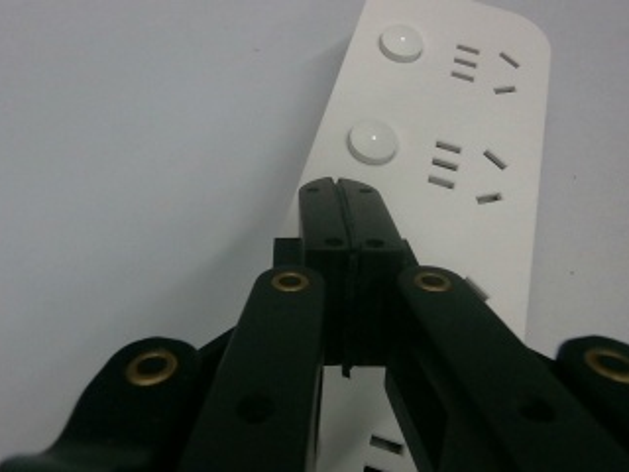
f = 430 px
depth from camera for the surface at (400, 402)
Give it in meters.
0.078 m.
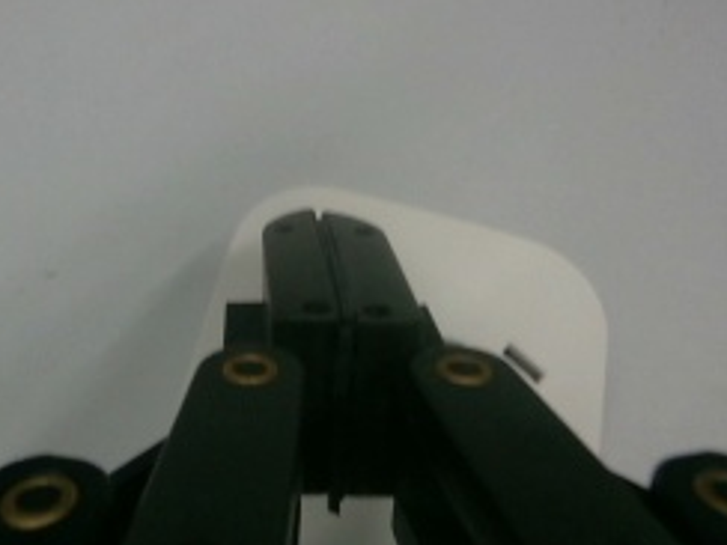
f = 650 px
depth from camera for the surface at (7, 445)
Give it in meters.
0.119 m.
